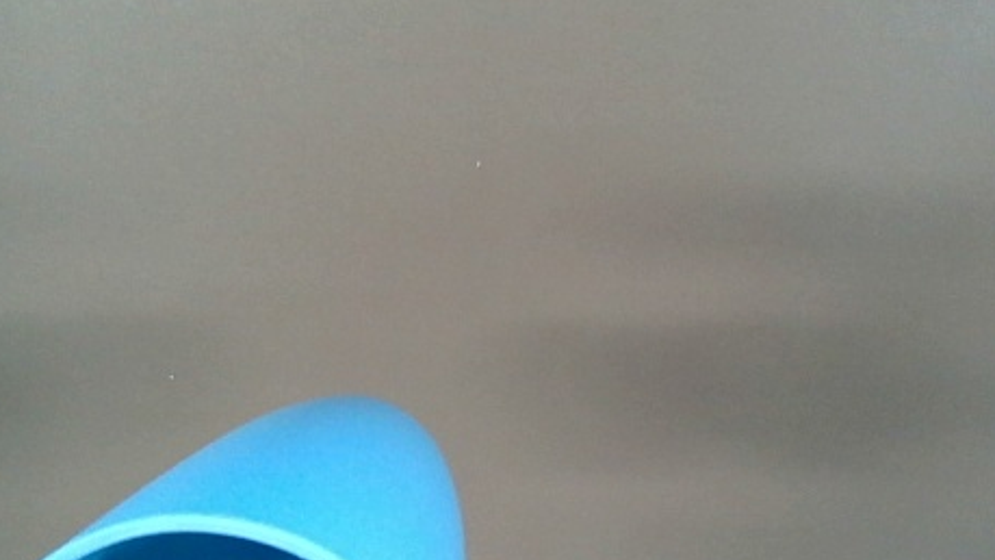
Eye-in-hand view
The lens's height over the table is 417 millimetres.
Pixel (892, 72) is 0 millimetres above the table.
